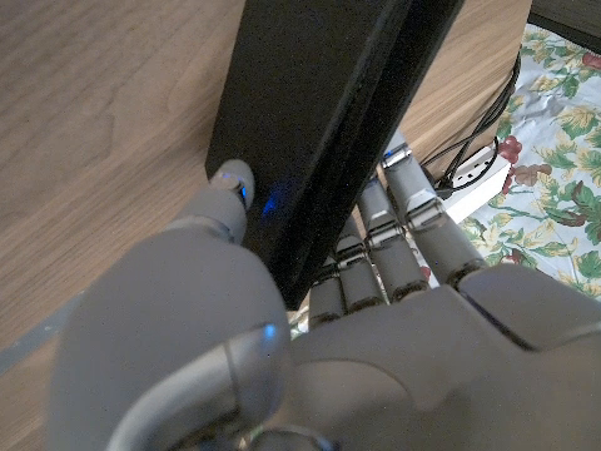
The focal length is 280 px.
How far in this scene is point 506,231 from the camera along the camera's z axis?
1.329ft

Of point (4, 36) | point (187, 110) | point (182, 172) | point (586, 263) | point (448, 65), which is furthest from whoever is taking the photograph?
point (586, 263)

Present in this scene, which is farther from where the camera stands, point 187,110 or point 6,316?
point 6,316

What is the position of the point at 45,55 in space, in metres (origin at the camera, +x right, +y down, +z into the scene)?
(-0.121, -0.075, 0.150)

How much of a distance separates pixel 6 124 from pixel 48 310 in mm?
148

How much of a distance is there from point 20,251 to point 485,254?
0.51 m

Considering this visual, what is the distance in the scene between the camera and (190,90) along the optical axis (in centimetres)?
18.6

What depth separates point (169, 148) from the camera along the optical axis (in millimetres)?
203

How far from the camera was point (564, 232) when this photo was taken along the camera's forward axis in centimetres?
36.8

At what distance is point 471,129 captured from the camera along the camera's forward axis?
0.36 metres

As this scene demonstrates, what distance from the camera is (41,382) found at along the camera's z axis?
0.30 metres

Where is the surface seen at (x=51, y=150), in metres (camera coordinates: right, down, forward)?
(-0.140, -0.039, 0.176)

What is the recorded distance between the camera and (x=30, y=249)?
20.7 cm

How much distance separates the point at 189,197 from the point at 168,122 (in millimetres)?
58

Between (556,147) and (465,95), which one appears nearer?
(465,95)

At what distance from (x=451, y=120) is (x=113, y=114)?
33.6 centimetres

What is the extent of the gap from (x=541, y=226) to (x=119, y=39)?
1.702 ft

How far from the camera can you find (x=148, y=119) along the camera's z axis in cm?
18.7

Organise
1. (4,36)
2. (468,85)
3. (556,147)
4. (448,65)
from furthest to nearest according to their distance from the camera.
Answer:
(556,147) > (468,85) > (448,65) > (4,36)

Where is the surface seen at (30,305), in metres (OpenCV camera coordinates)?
(-0.205, 0.057, 0.234)

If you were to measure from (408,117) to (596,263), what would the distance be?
323mm

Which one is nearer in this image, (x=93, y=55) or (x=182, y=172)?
(x=93, y=55)

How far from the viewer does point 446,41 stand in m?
0.25
